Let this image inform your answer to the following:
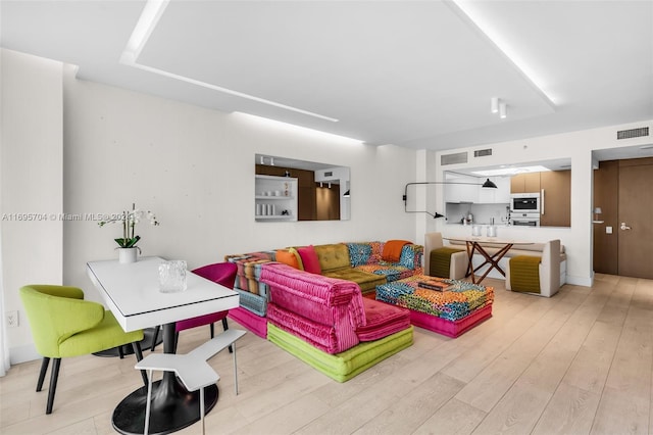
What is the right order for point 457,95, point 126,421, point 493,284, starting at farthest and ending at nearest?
point 493,284 → point 457,95 → point 126,421

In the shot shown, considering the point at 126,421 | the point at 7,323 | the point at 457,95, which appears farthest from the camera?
the point at 457,95

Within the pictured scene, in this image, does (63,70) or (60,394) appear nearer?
(60,394)

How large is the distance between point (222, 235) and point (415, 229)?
179 inches

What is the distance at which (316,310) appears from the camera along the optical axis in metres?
2.66

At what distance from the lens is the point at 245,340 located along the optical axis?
3.25 m

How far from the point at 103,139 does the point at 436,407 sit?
3.90 metres

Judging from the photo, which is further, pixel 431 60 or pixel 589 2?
pixel 431 60

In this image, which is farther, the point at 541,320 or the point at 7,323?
the point at 541,320

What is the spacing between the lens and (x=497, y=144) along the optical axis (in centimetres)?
641

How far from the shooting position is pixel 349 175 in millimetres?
5781

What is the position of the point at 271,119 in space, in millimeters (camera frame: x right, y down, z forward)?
(-790, -1410, 4609)

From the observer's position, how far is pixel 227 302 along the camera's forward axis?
189cm

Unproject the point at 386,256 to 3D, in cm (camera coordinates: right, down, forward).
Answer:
(103, 68, 550)

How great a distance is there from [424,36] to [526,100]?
2.11m

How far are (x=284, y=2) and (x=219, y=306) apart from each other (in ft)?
6.26

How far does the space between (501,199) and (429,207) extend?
2.32 metres

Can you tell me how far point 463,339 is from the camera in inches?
130

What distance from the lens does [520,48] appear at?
8.88 ft

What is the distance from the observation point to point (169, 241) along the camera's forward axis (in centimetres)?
375

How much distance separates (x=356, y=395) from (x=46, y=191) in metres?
3.16

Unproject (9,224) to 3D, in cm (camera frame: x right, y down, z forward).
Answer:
(-267, 6, 269)

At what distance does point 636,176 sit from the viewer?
6.24 m
